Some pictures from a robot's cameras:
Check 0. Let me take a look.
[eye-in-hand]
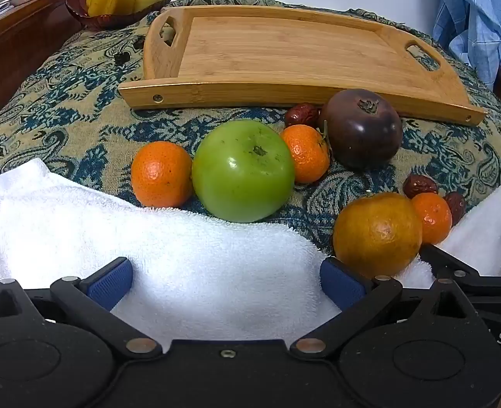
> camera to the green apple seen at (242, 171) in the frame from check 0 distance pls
Roughly 14.3 cm from the viewpoint.
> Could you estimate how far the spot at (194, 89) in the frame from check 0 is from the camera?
21.4 cm from the camera.
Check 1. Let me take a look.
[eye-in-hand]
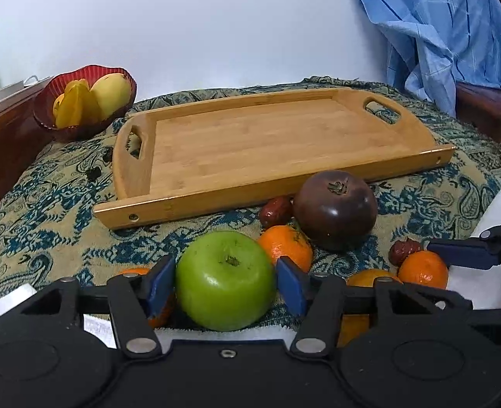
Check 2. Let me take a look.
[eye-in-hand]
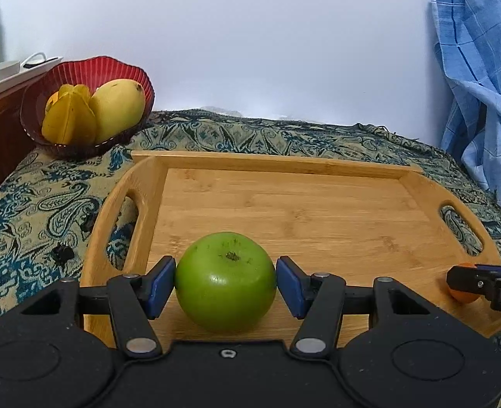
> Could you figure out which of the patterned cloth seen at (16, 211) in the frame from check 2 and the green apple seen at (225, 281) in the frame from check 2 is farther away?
The patterned cloth lies farther out.
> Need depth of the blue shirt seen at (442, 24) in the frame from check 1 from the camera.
Looks like 60.3 cm.
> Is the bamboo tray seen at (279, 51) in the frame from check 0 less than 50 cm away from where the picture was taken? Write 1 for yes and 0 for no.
1
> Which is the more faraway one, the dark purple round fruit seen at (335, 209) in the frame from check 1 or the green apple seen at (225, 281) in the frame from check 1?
The dark purple round fruit is the farther one.
